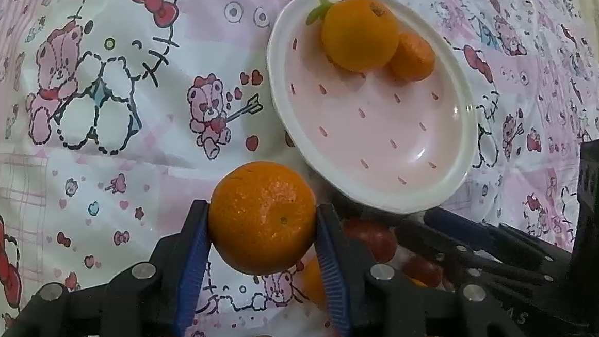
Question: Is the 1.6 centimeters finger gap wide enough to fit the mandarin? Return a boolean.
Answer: false

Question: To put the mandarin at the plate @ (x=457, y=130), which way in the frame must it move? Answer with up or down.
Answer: up

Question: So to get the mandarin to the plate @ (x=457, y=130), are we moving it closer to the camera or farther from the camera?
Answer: farther

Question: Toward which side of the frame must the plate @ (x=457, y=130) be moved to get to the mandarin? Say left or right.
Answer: left

